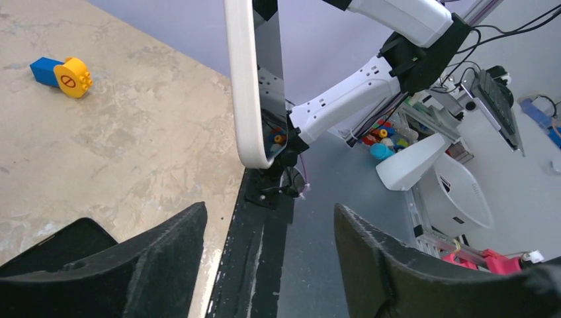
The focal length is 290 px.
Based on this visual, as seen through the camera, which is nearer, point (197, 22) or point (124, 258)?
point (124, 258)

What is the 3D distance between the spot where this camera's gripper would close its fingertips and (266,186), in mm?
458

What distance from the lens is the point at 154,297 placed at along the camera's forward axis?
85mm

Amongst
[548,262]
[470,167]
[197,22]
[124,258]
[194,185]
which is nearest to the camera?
[124,258]

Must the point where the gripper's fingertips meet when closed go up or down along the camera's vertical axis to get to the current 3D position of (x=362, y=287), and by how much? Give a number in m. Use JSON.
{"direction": "down", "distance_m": 0.017}

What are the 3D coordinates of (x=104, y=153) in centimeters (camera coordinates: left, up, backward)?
(30.4, 1.4, -47.7)

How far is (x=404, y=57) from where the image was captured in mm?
459

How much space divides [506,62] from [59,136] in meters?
2.894

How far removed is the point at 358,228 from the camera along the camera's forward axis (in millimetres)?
105

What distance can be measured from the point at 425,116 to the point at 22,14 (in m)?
1.426

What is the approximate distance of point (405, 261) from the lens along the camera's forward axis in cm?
7.6

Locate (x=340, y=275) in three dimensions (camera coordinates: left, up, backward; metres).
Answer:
(-0.112, -0.229, -0.570)

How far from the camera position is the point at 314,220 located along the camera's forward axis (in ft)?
2.040

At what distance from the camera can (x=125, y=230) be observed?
42.3 centimetres

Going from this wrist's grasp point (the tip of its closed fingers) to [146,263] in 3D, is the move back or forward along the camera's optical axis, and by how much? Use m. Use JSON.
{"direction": "back", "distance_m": 0.068}

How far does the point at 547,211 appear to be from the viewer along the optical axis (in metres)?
1.937

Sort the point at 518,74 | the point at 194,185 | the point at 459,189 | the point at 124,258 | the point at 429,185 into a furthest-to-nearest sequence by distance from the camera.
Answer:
the point at 518,74 > the point at 459,189 > the point at 429,185 > the point at 194,185 > the point at 124,258

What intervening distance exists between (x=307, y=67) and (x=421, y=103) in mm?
845

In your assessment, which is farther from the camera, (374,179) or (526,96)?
(526,96)

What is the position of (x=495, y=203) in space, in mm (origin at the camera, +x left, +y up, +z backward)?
(-1677, -337, -2243)

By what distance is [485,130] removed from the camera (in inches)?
104.21

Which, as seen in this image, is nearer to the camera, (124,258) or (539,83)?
(124,258)

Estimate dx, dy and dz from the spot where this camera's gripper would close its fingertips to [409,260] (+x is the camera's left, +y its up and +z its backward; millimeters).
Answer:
(-41, -2, 72)

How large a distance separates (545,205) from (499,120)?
6.570ft

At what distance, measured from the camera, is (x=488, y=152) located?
2.513 metres

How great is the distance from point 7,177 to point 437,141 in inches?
34.54

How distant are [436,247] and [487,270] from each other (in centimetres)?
20.6
